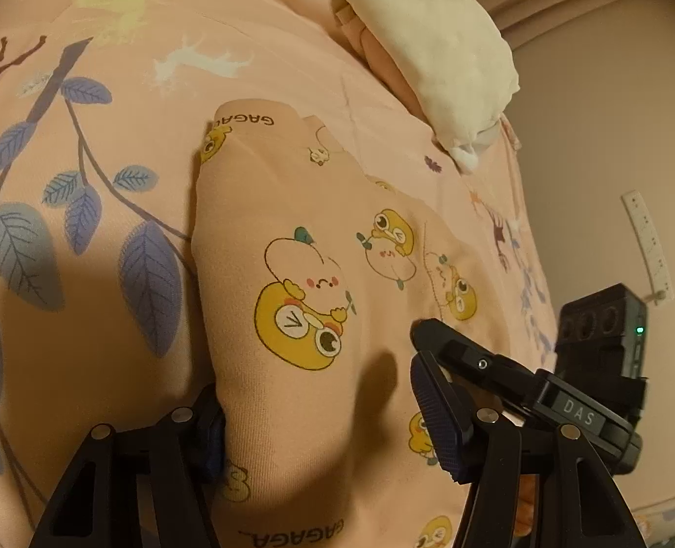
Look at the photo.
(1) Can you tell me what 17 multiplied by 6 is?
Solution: 17 multiplied by 6 is 102.
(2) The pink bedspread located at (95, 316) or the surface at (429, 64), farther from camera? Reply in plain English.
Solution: The surface at (429, 64) is the farther one.
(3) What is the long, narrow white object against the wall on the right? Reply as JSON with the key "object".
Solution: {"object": "power strip"}
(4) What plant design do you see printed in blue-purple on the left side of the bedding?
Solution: It has branches with leaves printed on it.
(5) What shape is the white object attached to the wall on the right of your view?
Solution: It is a long, narrow rectangular bar.
